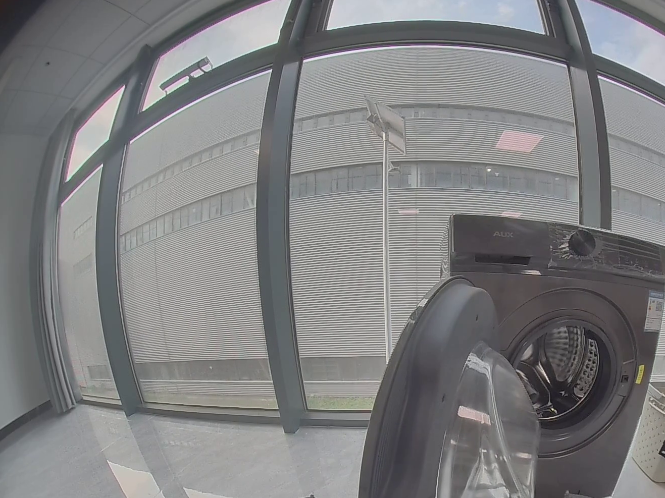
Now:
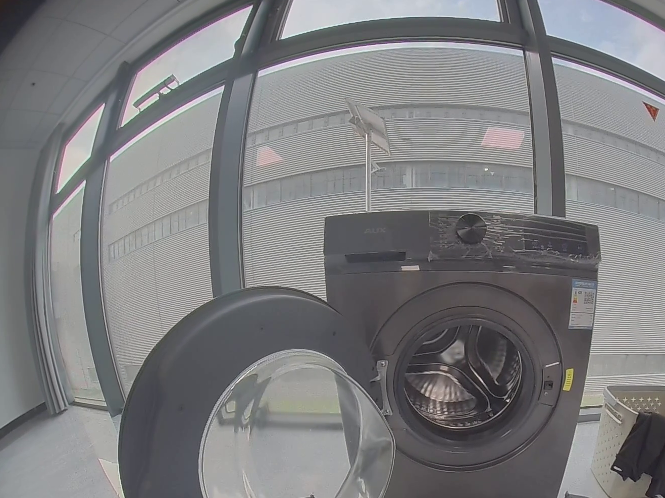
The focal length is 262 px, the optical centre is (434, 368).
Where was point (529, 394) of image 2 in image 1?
[609, 387]
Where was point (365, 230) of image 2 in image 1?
[494, 233]
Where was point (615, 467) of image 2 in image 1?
[663, 451]
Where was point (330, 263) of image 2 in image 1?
[460, 262]
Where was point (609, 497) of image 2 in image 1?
[652, 480]
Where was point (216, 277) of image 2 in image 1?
[265, 270]
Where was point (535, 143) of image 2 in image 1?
[581, 153]
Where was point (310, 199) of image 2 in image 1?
[366, 193]
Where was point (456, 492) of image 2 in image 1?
[541, 477]
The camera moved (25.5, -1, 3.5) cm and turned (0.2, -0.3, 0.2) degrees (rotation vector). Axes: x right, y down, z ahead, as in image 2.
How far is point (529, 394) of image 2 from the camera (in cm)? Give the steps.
Same point in image 1: (609, 387)
Lens distortion: too large to triangulate
Depth by eye ≈ 58.5 cm
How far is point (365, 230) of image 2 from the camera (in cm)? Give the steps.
Same point in image 1: (494, 233)
Lens distortion: too large to triangulate
Depth by eye ≈ 45.8 cm
